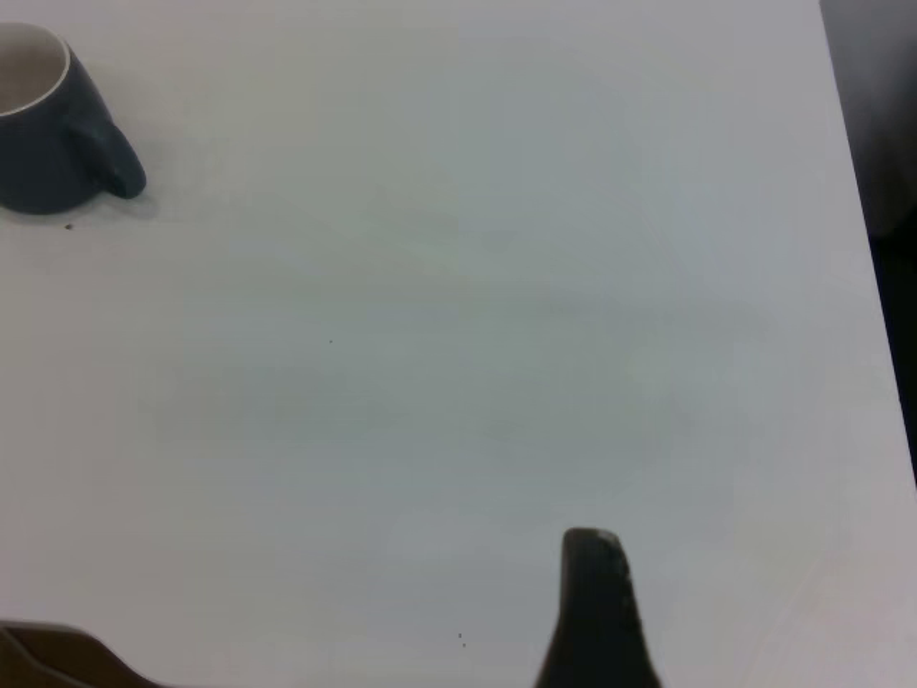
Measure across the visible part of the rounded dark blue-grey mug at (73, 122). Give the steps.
Real size: about 9.4 cm
Edges: (73, 52), (73, 207)
Apparent size = 207 - 52 = 155 px
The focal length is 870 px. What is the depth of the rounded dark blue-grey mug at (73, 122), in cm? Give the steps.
Distance from the camera = focal length * real size / apparent size = 870 * 9.4 / 155 = 52.8 cm
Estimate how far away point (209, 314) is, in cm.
52.4
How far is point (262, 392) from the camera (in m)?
0.502
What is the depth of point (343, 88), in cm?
61.1
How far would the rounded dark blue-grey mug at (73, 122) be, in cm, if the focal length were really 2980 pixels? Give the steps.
Distance from the camera = focal length * real size / apparent size = 2980 * 9.4 / 155 = 180.7 cm
